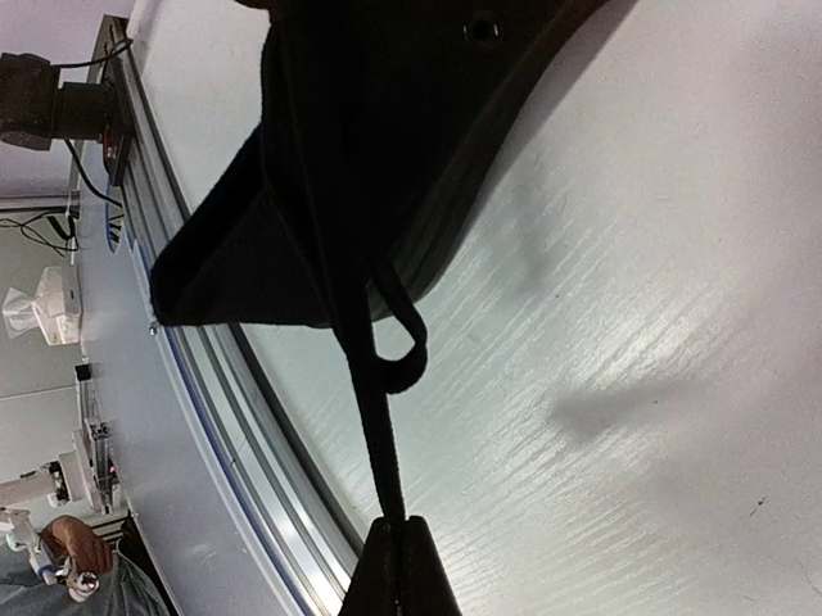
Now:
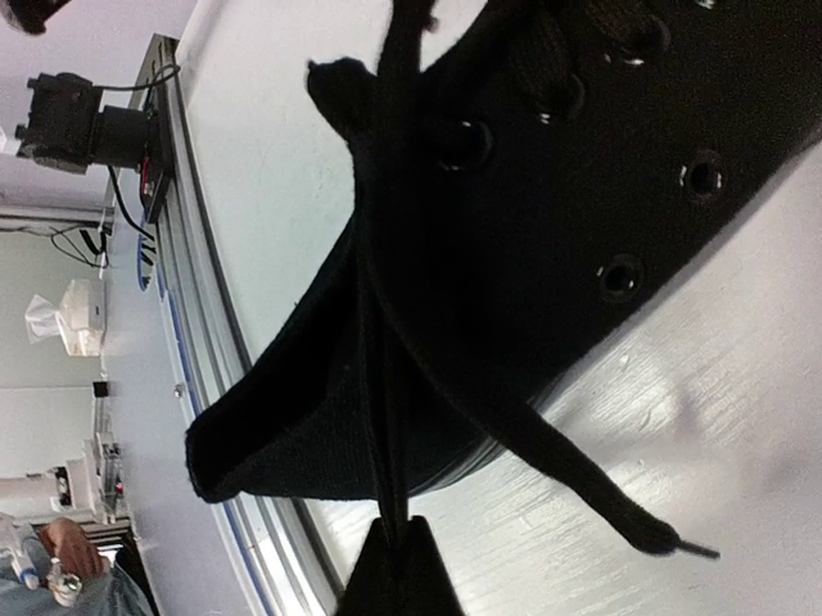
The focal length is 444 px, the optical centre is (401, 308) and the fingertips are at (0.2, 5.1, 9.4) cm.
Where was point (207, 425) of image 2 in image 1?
[167, 260]
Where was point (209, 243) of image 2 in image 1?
[173, 185]
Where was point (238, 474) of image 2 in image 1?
[195, 286]
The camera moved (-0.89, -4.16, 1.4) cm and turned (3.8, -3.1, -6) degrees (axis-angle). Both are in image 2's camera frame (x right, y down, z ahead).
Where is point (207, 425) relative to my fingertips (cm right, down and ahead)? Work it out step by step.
Match in image 1: (167, 260)
Lens distortion: too large to triangulate
Depth ~ 9.7 cm
Right of the camera ~ -4.7 cm
Down from the camera ~ 2.8 cm
From the fingertips = (right, down, depth) - fingertips = (-4.7, 2.8, 9.7) - (0.2, 5.1, 9.4) = (-4.9, -2.3, 0.3) cm
If I closed now, would that point be between the fingertips? no
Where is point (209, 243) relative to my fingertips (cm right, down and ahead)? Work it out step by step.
Match in image 1: (173, 185)
Lens distortion: too large to triangulate
Depth ~ 29.3 cm
Right of the camera ~ -13.6 cm
Down from the camera ~ -4.7 cm
From the fingertips = (right, down, depth) - fingertips = (-13.6, -4.7, 29.3) - (0.2, 5.1, 9.4) = (-13.8, -9.8, 19.9) cm
If I closed now, would that point be between the fingertips? no
